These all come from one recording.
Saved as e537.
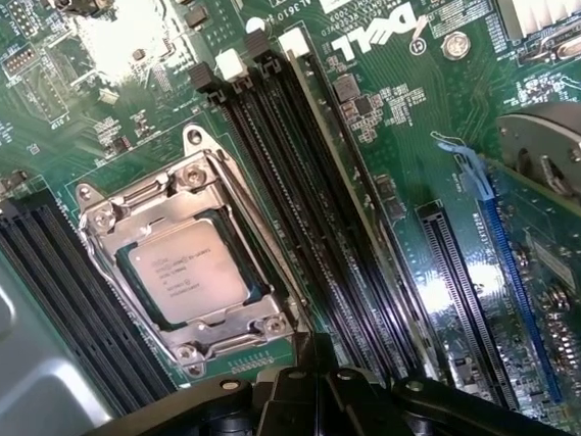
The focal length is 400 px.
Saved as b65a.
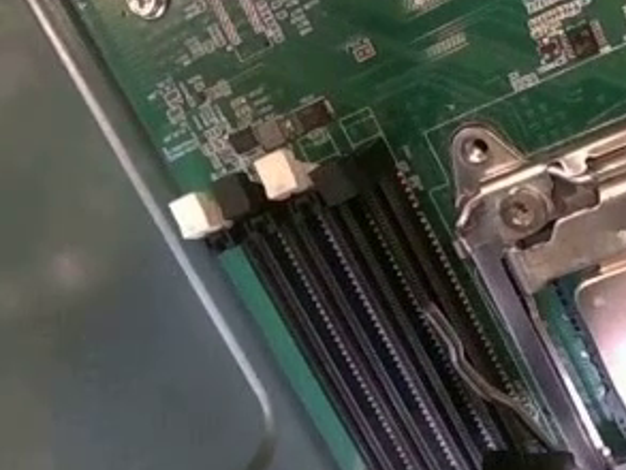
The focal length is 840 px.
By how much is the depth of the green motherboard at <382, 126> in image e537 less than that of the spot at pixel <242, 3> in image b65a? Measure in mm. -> 23 millimeters
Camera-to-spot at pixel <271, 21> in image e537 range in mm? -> 133 millimeters
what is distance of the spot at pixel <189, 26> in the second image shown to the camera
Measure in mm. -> 168 millimeters
